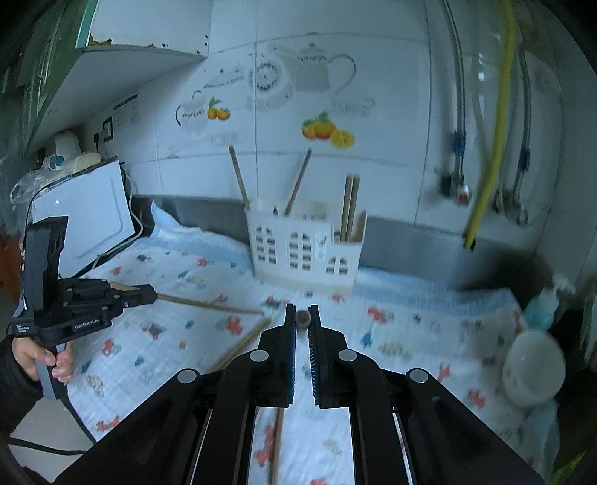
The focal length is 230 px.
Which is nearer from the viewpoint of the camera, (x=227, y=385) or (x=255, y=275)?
(x=227, y=385)

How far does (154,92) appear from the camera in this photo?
17.38 inches

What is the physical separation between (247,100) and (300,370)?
48.5 cm

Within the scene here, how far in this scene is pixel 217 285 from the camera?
1.370 ft

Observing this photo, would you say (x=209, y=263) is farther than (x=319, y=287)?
Yes

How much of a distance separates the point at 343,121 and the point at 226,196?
0.314 m

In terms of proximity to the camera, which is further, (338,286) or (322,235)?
(338,286)

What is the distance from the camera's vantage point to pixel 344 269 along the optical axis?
375 mm

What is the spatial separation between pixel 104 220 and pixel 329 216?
0.610 m

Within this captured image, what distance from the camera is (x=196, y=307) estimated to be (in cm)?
36.2

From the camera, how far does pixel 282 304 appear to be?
0.376 metres

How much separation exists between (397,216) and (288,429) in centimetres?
39.3

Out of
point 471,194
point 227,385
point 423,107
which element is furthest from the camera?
point 471,194

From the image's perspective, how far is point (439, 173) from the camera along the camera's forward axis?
0.349 m

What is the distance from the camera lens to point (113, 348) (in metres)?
0.258

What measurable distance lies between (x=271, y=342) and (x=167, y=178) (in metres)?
0.632

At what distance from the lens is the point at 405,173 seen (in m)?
0.375

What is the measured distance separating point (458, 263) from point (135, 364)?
0.592 m

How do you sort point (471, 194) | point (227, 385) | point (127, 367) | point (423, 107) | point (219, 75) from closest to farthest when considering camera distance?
point (227, 385) < point (127, 367) < point (423, 107) < point (471, 194) < point (219, 75)

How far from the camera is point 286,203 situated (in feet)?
1.329

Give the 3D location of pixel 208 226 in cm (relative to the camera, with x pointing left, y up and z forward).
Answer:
(22.8, 4.2, 55.5)

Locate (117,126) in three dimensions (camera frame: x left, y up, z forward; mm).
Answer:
(611, 404, 534)

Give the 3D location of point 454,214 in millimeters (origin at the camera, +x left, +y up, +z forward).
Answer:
(-297, 56, 370)
